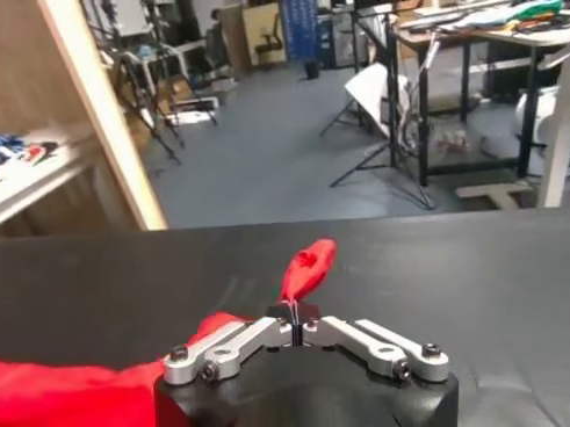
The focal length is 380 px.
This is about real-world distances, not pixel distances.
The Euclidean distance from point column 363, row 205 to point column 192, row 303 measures one thousand seven hundred seventy-nine millimetres.
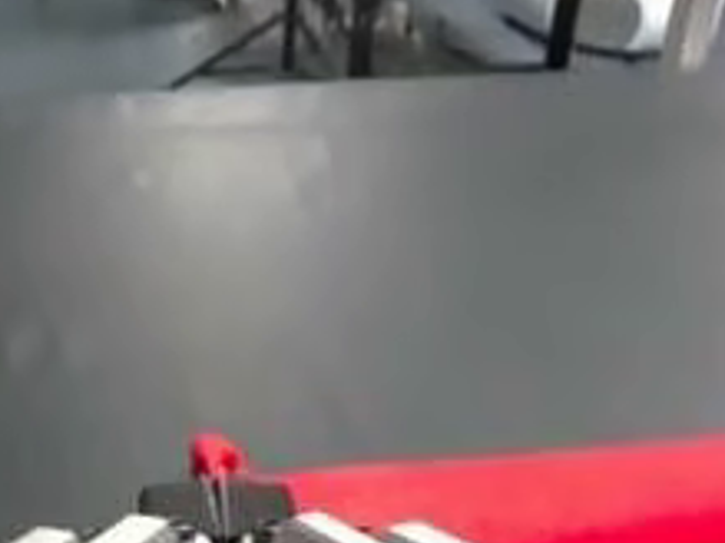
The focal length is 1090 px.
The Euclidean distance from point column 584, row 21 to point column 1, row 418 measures two thousand seven hundred forty-eight millimetres.
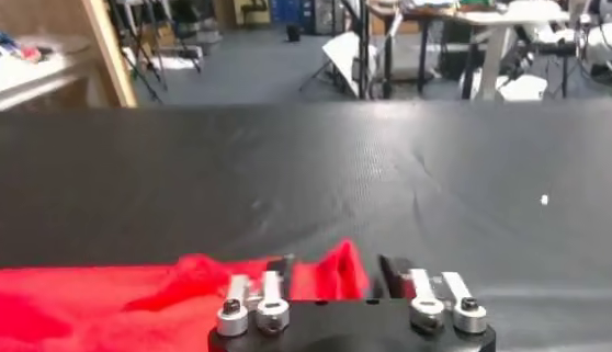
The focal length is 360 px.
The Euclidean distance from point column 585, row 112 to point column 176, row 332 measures five hundred fourteen millimetres.
